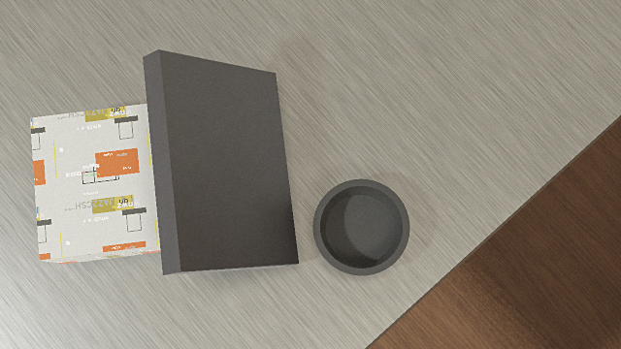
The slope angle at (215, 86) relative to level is 48 deg.
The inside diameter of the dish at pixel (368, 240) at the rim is 5.4 cm.
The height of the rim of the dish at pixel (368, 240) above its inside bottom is 1.5 cm.
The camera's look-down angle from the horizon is 80 deg.
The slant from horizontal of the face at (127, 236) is 0 deg.
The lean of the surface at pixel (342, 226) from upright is 90 deg.
